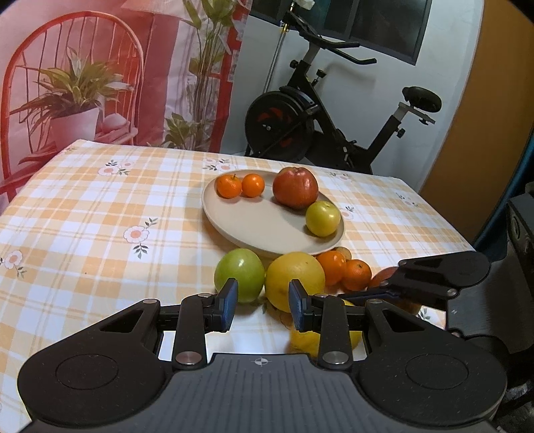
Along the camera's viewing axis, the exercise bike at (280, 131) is 1382 millimetres out.
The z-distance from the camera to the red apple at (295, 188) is 345 millimetres.
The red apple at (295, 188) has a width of 67 millimetres.
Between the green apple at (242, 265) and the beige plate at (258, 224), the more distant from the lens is the beige plate.
